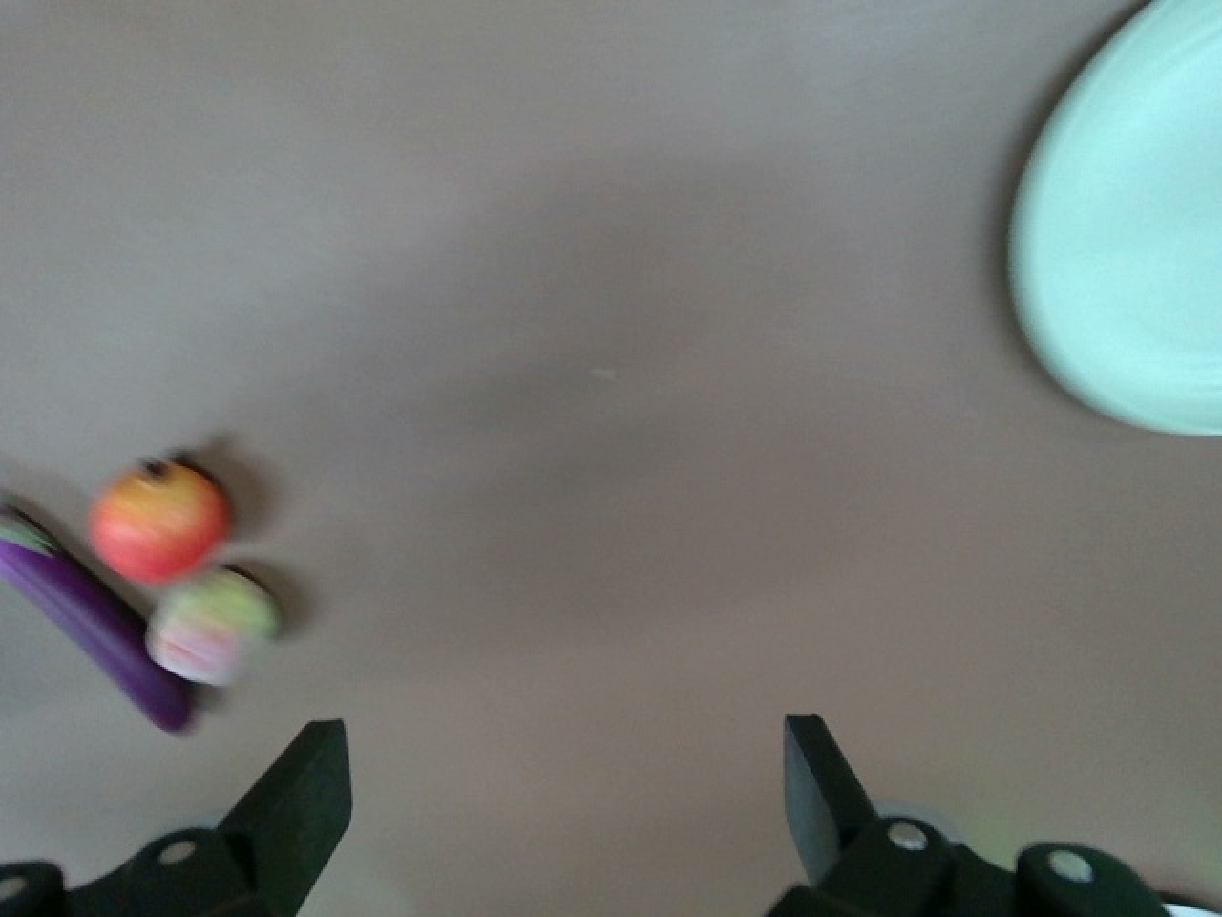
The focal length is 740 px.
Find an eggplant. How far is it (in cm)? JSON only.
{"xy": [104, 625], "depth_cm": 53.0}
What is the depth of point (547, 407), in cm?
45.5
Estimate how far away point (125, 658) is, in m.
0.539
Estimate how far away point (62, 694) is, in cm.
63.3
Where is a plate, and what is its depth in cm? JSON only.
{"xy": [1117, 205], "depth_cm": 35.8}
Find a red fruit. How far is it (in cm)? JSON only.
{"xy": [159, 516], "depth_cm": 46.6}
